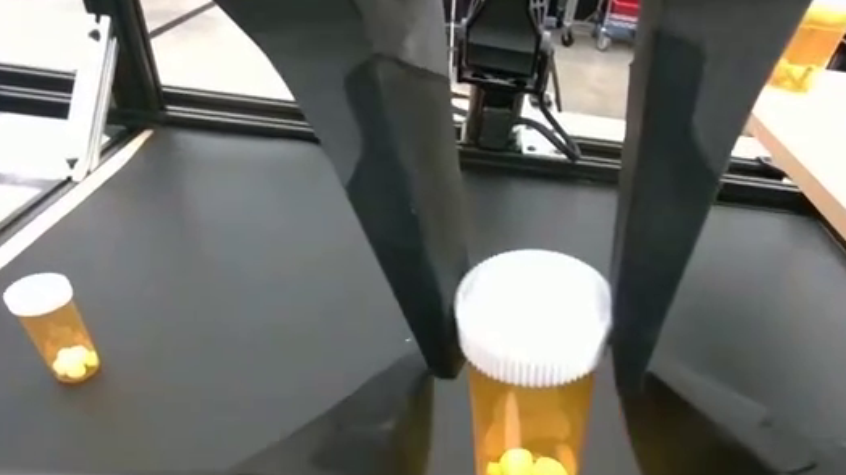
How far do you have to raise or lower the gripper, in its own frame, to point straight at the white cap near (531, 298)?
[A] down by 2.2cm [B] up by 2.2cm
[B] up by 2.2cm
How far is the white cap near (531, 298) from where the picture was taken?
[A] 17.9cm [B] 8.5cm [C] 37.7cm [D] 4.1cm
[B] 8.5cm
